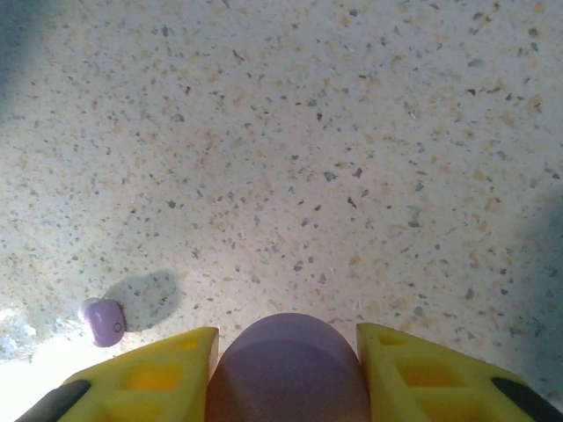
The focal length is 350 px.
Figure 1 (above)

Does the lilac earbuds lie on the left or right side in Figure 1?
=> left
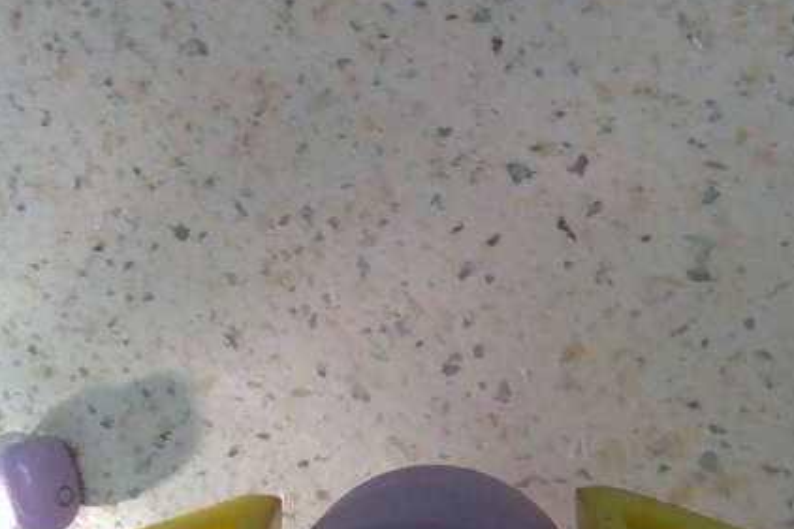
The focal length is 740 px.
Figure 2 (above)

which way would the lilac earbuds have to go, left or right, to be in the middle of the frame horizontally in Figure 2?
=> right
